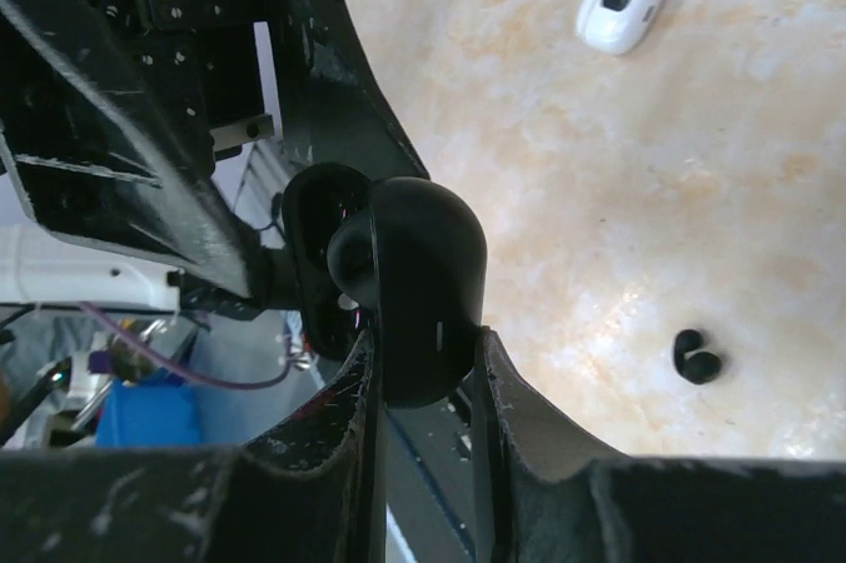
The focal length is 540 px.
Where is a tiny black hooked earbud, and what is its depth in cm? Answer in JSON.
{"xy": [698, 368], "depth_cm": 26.2}
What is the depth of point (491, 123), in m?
0.41
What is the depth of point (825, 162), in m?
0.24
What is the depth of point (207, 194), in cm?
13.1
